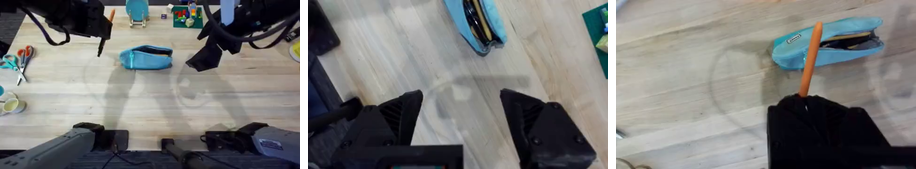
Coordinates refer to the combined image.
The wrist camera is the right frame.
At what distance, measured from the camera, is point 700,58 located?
1.384 ft

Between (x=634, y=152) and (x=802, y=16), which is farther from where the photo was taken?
(x=634, y=152)

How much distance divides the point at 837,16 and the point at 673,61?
41.6 cm

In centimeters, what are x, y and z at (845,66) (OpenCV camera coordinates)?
(20.5, -5.0, 43.1)

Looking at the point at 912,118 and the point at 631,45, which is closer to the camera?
the point at 631,45

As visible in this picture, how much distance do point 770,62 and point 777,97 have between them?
0.089m

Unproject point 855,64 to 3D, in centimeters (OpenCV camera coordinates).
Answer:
(22.7, -5.5, 43.0)

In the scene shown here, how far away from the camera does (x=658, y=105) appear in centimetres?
43.6

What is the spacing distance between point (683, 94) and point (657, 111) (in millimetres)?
80

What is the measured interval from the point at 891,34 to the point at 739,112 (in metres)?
0.428

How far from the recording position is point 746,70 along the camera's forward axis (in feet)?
1.403

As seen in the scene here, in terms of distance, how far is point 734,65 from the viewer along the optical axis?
0.426 meters

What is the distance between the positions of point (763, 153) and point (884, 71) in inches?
14.84

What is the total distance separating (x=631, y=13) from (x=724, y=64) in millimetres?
245

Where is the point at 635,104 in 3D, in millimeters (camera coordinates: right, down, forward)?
(-329, 46, 434)

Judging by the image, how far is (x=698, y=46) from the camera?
1.371ft

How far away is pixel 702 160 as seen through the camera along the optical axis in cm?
45.8

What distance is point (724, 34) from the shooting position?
415mm

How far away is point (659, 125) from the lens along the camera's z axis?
442 mm

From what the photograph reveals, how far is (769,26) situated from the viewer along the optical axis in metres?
0.414
